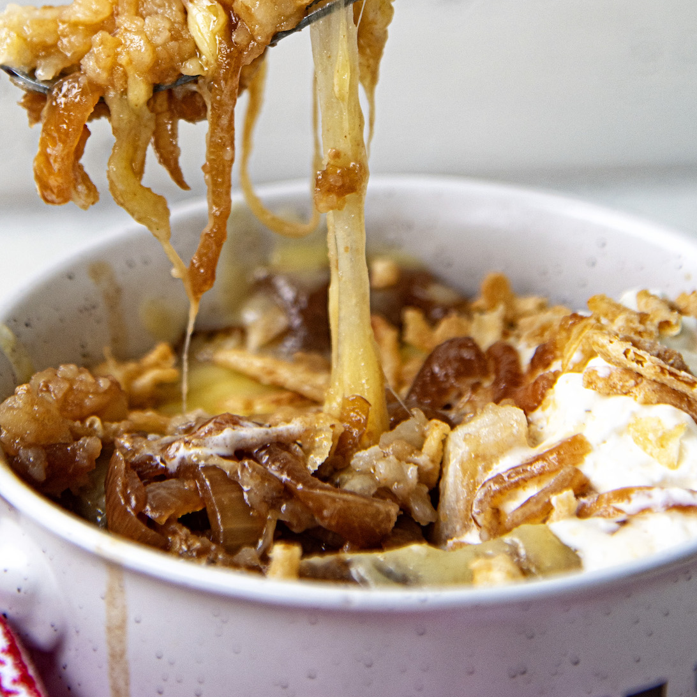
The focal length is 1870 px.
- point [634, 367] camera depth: 0.24 m
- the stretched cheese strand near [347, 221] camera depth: 0.25 m
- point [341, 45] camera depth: 0.25 m
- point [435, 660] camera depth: 0.19 m
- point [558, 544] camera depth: 0.21 m
